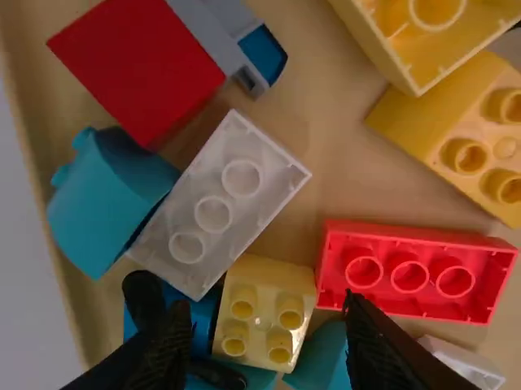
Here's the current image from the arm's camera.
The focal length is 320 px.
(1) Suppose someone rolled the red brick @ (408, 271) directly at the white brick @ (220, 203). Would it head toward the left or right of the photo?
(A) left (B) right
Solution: (A) left
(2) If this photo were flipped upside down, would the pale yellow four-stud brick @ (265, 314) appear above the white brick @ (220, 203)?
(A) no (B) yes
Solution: (B) yes
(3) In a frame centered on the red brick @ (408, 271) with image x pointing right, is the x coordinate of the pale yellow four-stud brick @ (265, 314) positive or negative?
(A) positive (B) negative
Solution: (B) negative
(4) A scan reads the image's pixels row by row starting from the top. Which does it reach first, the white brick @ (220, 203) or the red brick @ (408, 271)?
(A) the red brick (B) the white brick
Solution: (B) the white brick
